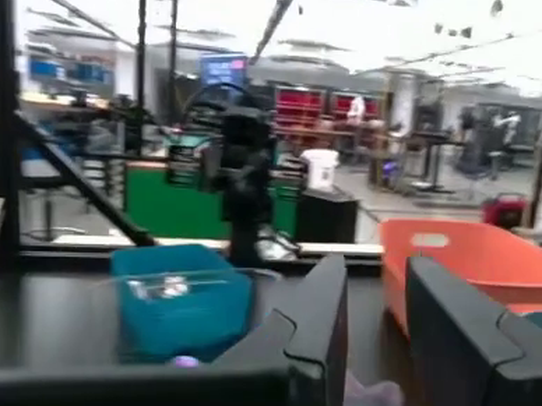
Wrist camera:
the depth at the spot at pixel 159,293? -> The spot at pixel 159,293 sits about 51.6 centimetres away.
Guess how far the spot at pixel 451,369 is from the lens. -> It's about 7.4 centimetres away.
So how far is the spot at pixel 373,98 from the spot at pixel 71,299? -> About 490.6 centimetres apart.
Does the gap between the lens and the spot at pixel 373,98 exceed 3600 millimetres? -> Yep.
